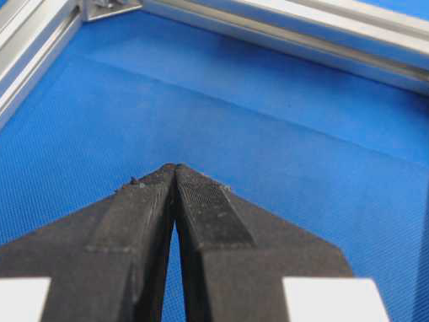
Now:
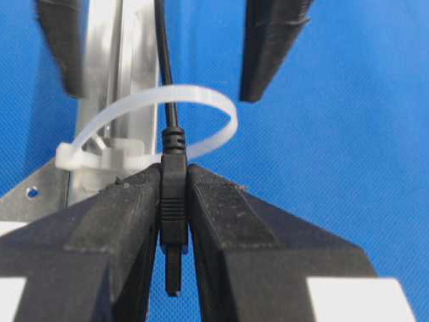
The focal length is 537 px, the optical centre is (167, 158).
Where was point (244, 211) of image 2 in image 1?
on the gripper
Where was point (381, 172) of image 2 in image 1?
out of view
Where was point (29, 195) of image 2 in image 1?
out of view
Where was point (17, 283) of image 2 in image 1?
on the gripper
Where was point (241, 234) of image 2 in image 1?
on the gripper
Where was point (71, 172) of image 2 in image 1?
out of view
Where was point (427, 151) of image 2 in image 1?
out of view
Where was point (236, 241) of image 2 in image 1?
on the gripper
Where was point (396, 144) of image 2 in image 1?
out of view
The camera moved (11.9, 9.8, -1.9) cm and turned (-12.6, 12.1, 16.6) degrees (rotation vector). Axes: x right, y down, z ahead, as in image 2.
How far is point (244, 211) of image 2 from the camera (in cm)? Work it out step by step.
Same point in image 1: it moves with the camera, so can't triangulate
Depth ≈ 9.9 cm
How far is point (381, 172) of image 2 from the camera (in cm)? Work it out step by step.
Same point in image 1: out of view, so can't triangulate
Depth ≈ 22.5 cm
